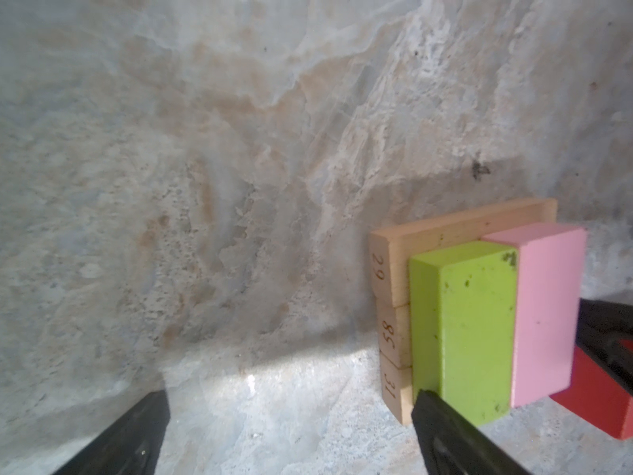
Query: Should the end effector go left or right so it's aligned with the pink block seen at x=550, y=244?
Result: Right
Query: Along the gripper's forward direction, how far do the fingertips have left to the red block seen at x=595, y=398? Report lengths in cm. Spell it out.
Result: Two centimetres
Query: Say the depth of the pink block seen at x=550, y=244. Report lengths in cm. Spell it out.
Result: Nine centimetres
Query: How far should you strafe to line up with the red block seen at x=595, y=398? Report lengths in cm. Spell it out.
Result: Fifteen centimetres right
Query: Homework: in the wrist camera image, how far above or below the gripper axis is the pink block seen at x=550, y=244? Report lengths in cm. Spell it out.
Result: Five centimetres up
